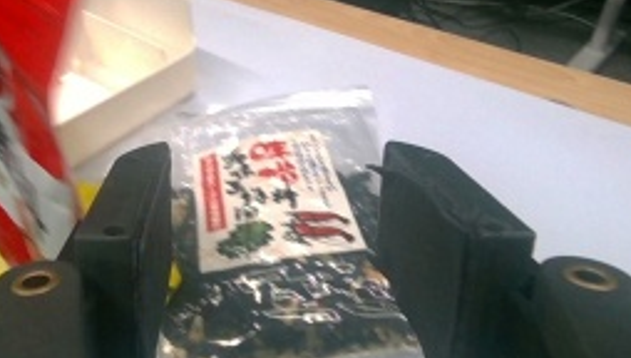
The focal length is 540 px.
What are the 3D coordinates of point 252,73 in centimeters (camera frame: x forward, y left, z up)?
(51.8, 6.2, 10.3)

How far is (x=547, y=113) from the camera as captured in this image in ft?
1.553

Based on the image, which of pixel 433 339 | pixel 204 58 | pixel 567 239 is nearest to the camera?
pixel 433 339

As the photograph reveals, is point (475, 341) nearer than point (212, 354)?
Yes

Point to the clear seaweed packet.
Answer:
(276,257)

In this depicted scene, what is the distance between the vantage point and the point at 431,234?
0.085m

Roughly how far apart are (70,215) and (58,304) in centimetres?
12.8

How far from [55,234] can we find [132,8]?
372 mm

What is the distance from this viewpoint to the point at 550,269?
73 mm

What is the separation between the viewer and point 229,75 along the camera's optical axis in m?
0.513

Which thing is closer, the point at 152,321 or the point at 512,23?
the point at 152,321

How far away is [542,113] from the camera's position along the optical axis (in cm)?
47.3

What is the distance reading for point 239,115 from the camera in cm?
44.2

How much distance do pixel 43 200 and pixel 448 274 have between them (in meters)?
0.149

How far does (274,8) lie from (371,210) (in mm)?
384

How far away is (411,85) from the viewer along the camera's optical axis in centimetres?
50.1

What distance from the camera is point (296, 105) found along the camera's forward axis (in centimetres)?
45.4

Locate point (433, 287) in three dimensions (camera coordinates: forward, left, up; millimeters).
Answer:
(85, -17, -16)
